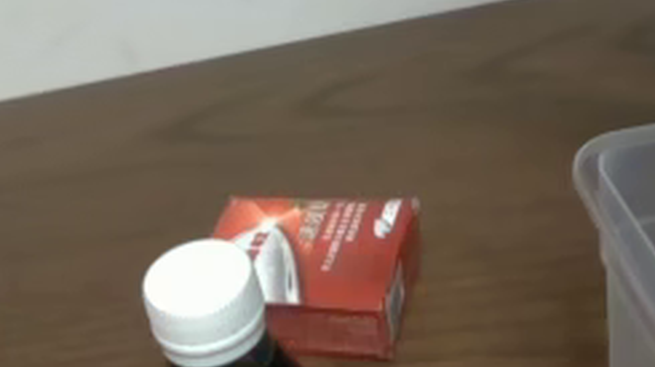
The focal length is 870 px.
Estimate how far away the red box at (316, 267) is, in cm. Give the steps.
Actual size ≈ 6.6 cm
Endpoints: (316, 199), (316, 352)
Size in pixels = 352 − 199 = 153 px
Depth = focal length × actual size ÷ size in pixels = 870 × 6.6 ÷ 153 = 37.5 cm
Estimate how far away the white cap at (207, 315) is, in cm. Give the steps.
Actual size ≈ 3.3 cm
Endpoints: (184, 244), (224, 364)
Size in pixels = √((224 − 184)² + (364 − 244)²) = 126 px
Depth = focal length × actual size ÷ size in pixels = 870 × 3.3 ÷ 126 = 22.8 cm
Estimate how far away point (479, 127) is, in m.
0.478
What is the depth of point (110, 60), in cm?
60.1
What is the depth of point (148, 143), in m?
0.523
